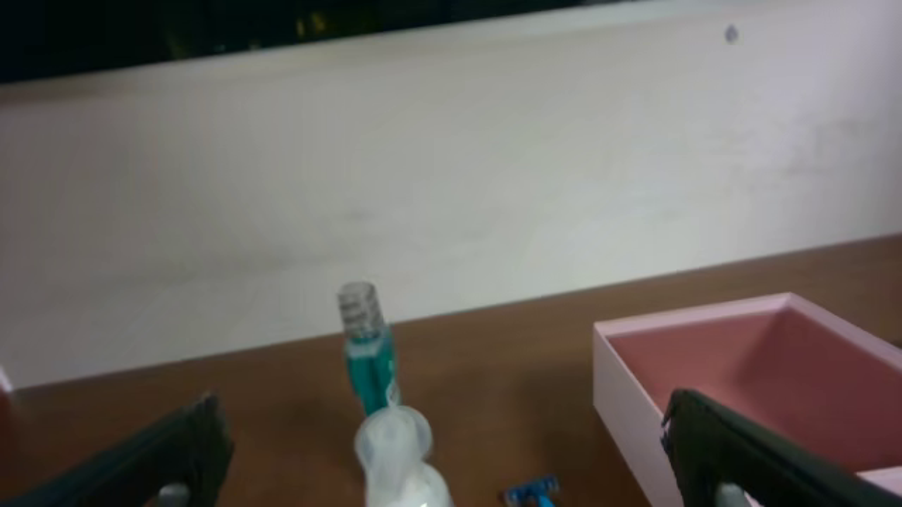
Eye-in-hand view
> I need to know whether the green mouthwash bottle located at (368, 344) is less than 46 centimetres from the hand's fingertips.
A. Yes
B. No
A. Yes
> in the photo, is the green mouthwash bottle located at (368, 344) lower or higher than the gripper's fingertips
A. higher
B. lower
A. higher
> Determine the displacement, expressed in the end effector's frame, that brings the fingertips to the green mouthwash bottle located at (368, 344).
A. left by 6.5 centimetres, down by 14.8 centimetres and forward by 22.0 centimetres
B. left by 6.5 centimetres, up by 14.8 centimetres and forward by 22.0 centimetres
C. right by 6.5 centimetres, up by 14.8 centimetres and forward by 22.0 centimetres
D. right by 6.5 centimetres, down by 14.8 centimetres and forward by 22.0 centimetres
A. left by 6.5 centimetres, down by 14.8 centimetres and forward by 22.0 centimetres
